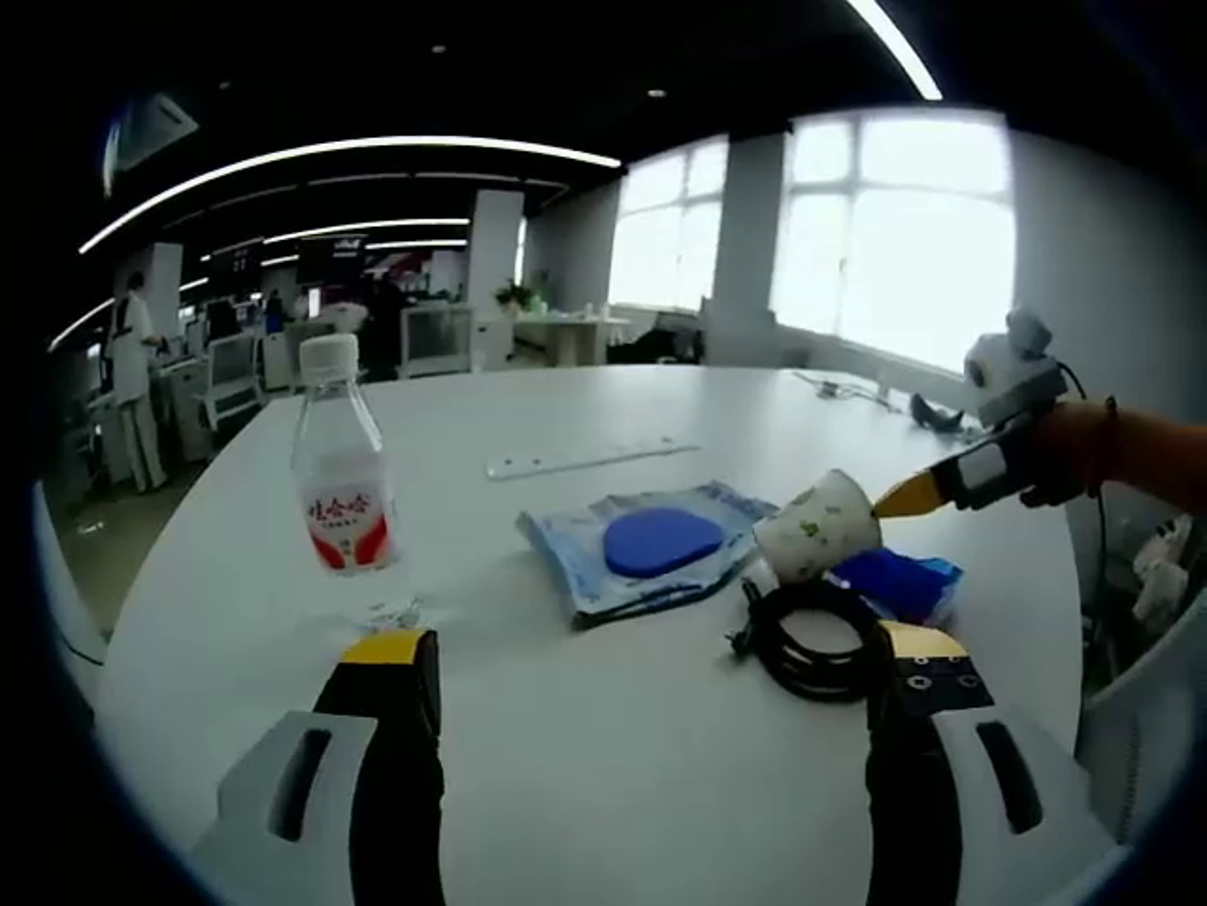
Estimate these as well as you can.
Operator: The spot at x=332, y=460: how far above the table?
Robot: 12.4 cm
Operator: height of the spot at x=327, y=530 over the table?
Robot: 9.0 cm
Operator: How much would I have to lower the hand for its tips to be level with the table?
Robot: 9.9 cm
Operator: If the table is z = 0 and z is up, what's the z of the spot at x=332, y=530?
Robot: 9.0 cm
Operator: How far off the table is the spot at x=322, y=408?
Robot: 14.7 cm
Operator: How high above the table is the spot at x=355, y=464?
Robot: 11.9 cm
